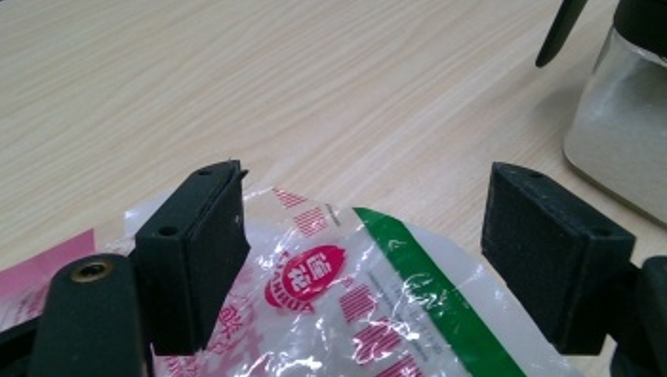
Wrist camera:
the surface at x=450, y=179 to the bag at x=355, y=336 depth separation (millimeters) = 74
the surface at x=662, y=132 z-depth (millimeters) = 144
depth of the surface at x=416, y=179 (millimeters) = 196
